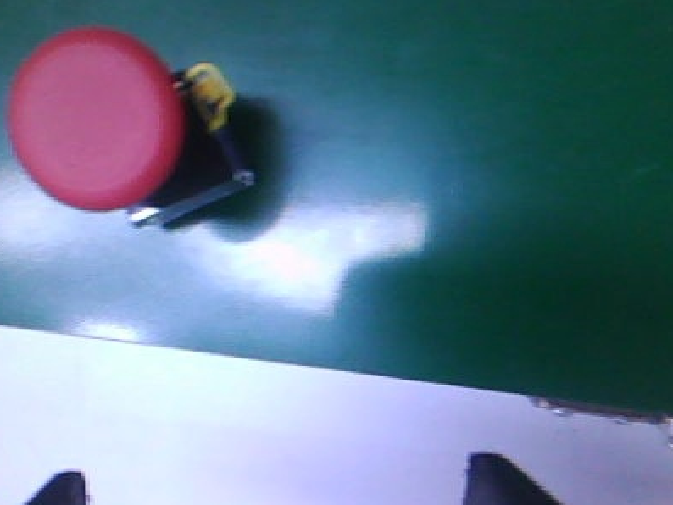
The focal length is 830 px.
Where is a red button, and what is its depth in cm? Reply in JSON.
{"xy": [95, 114], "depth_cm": 16.8}
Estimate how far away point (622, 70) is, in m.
0.221
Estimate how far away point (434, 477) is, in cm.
30.7
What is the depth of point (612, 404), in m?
0.225
